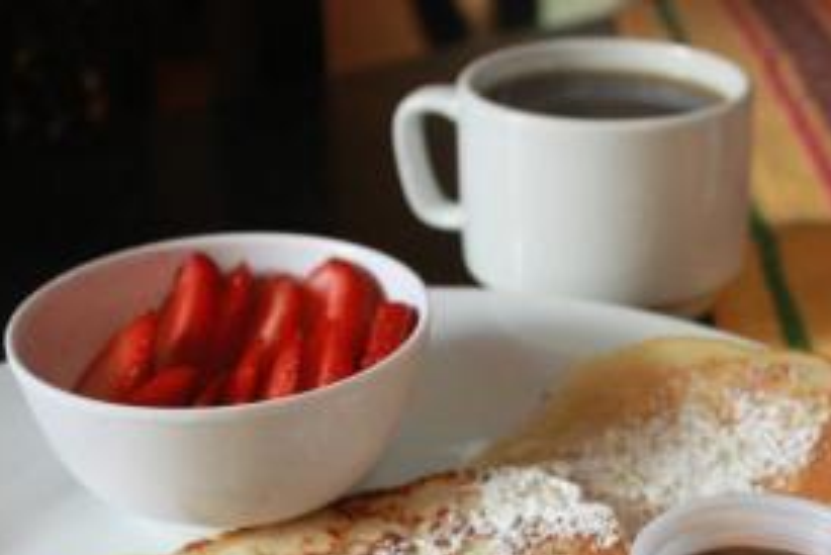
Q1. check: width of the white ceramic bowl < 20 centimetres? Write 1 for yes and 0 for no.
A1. 1

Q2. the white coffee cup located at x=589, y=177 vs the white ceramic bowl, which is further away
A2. The white coffee cup.

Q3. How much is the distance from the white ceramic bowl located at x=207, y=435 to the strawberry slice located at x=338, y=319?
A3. 5.9 centimetres.

